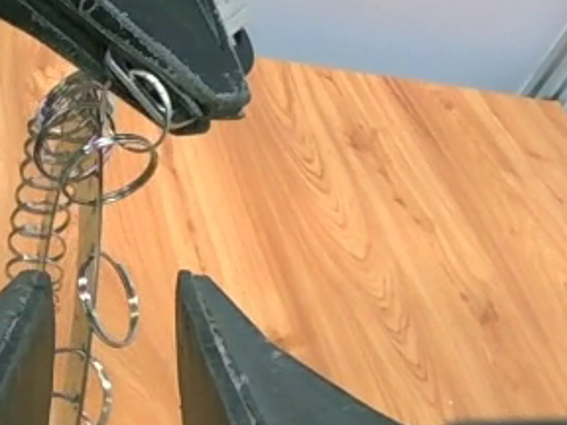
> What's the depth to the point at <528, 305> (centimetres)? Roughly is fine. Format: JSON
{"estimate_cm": 66}
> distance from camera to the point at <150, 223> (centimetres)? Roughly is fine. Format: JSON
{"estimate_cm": 56}
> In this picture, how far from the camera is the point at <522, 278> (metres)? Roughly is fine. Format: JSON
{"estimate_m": 0.68}
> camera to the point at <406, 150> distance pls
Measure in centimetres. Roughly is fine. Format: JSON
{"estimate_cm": 75}
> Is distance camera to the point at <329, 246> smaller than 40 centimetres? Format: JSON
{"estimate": false}
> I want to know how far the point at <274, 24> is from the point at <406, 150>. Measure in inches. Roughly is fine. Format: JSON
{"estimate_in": 7}
